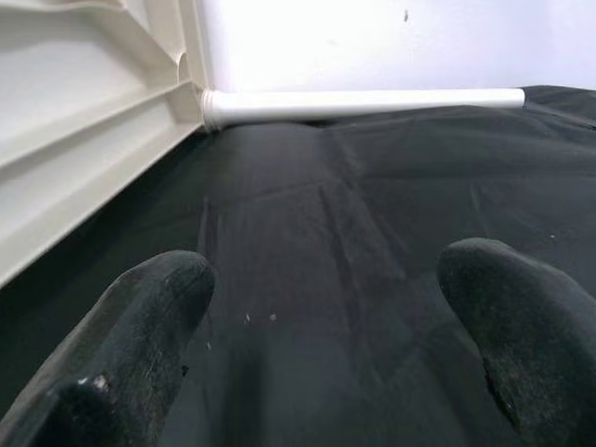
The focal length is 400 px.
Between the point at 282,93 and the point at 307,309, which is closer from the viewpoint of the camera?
the point at 307,309

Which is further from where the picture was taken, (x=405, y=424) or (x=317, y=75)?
(x=317, y=75)

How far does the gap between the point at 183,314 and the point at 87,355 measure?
26mm

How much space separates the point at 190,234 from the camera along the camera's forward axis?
302 millimetres

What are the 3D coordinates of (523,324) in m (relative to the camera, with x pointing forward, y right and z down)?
(0.072, 0.040, 0.018)

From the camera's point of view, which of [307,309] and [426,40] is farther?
[426,40]

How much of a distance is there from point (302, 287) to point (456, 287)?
14.8 centimetres

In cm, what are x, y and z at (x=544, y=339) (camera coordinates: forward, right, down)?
(6.7, 4.1, 1.9)

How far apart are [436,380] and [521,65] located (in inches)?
21.10

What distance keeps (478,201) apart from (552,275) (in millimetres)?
282

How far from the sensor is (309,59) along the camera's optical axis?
54.0 cm

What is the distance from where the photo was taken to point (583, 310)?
0.07 metres

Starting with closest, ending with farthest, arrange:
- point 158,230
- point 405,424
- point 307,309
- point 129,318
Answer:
point 129,318 < point 405,424 < point 307,309 < point 158,230

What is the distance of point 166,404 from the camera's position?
0.251ft

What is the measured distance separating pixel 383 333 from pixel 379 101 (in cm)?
43.6

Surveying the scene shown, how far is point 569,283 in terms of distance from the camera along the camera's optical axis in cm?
7.1

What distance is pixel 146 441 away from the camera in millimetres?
67

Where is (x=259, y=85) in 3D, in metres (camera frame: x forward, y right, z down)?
(0.546, -0.052, -0.188)

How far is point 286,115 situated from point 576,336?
21.03 inches

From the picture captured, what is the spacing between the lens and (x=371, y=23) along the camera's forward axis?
53.0cm

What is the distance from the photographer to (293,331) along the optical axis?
20.7cm

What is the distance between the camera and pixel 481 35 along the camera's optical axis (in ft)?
1.77

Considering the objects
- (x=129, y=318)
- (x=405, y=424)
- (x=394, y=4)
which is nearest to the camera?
(x=129, y=318)
